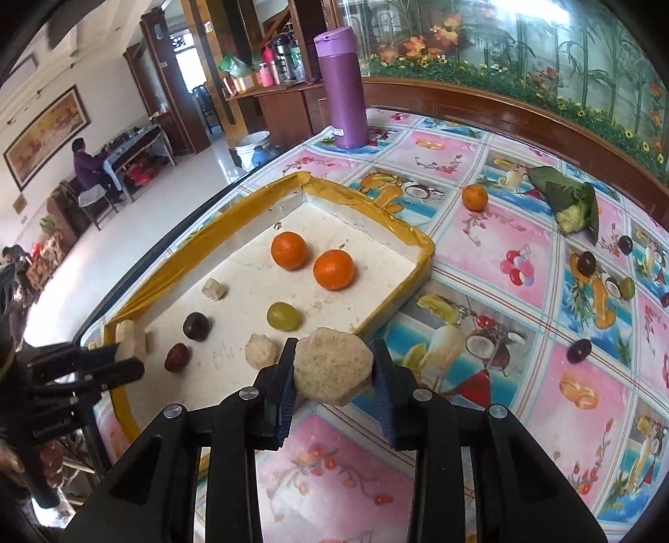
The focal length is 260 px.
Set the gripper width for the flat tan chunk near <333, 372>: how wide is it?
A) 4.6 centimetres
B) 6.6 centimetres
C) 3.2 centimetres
C) 3.2 centimetres
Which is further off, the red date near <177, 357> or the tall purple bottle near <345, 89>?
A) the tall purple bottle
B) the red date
A) the tall purple bottle
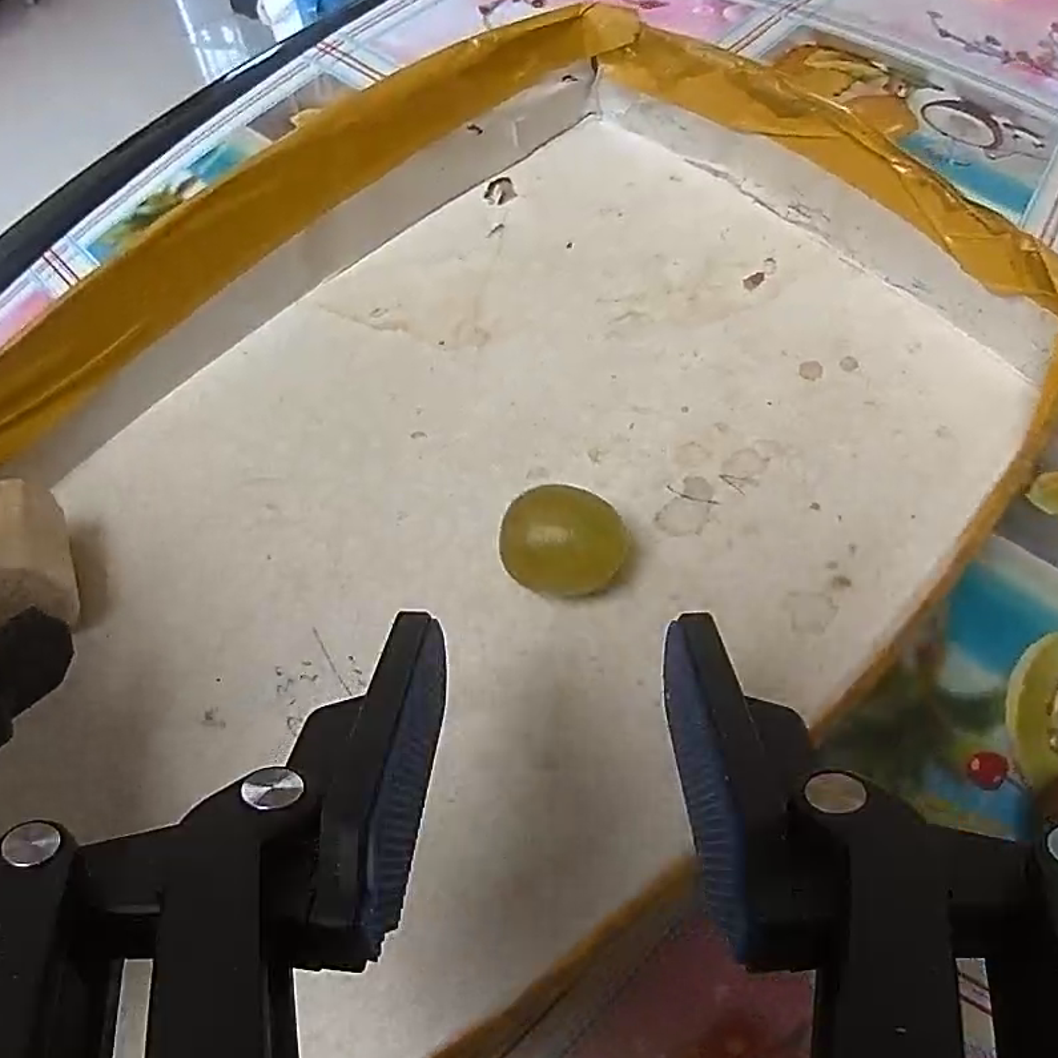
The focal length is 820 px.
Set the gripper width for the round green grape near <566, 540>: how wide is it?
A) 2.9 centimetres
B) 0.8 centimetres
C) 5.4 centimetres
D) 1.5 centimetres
A) 2.9 centimetres
